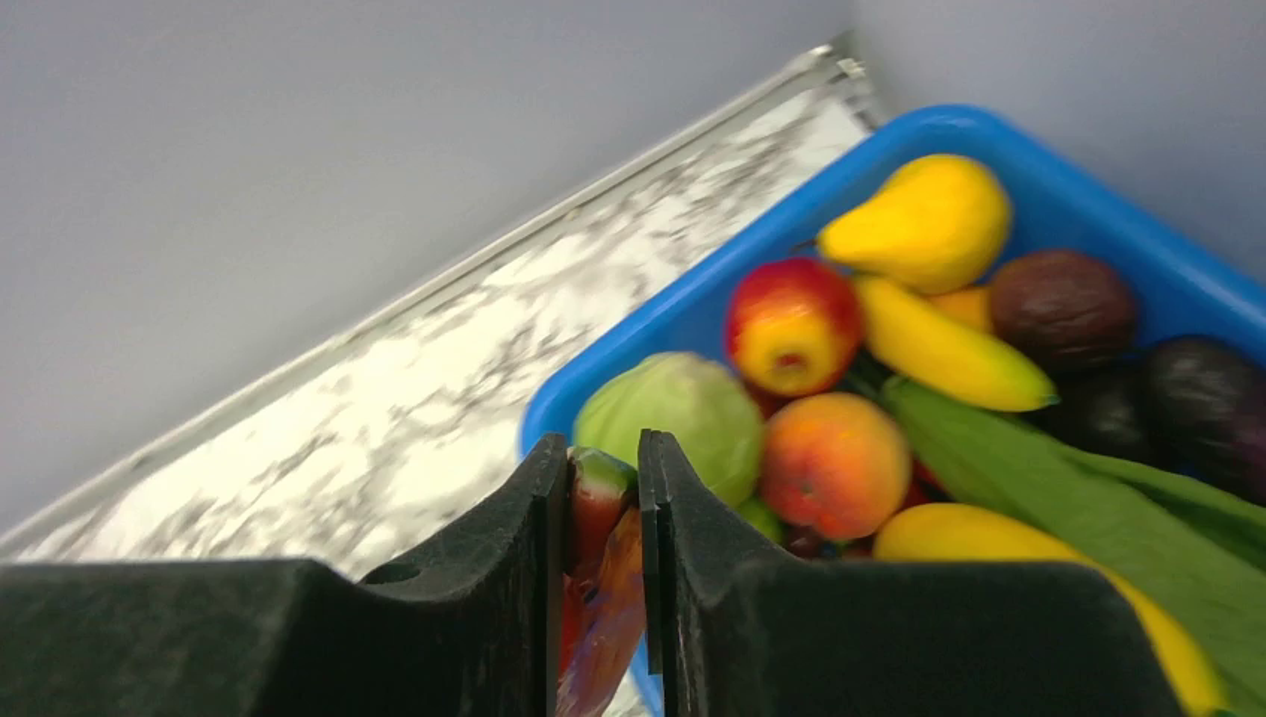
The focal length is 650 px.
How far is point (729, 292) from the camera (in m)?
0.361
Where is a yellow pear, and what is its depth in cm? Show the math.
Pixel: (920, 235)
Endpoints: (884, 185), (964, 286)
Apparent size = sqrt((964 - 884)^2 + (286 - 185)^2) = 129 px
Actual size ≈ 6.7 cm
Distance = focal length * actual size / apparent size = 650 * 6.7 / 129 = 33.8 cm
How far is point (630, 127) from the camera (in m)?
0.563
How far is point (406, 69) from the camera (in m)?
0.450
